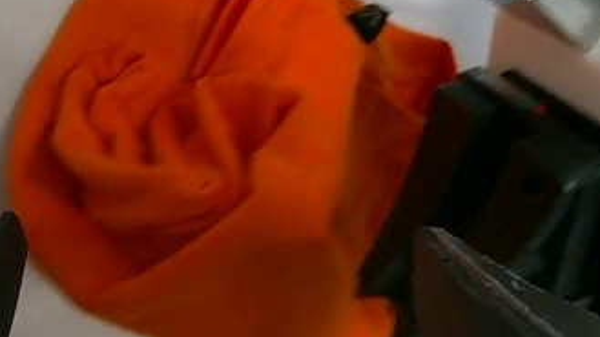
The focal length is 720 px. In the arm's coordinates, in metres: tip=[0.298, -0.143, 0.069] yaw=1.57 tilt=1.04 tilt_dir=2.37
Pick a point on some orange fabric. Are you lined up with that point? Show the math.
Orange fabric: at (214, 139)
Going straight down, the gripper lands at: (105, 205)
Offset right in the image ≈ 0.024 m
Offset up in the image ≈ 0.014 m
Image right, in the arm's axes = (cos(yaw), sin(yaw)) = (cos(1.57), sin(1.57)) = (0.001, 1.000)
Image up, in the arm's axes = (-sin(yaw), cos(yaw)) = (-1.000, 0.001)
Move = offset right · image right + offset up · image up = 0.024 · (0.001, 1.000) + 0.014 · (-1.000, 0.001) = (-0.014, 0.024) m
Goal = tip + move = (0.298, -0.143) + (-0.014, 0.024) = (0.284, -0.119) m
Length of the move = √((-0.014)² + 0.024²) = 0.028 m
Lined up (within 0.02 m)? 0.028 ≥ 0.02, so no
